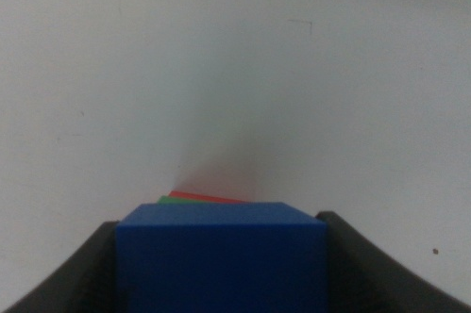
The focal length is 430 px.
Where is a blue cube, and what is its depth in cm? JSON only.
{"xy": [213, 257], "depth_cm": 10.7}
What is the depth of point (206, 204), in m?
0.246
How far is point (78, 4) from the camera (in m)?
0.257
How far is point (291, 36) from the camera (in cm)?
26.0
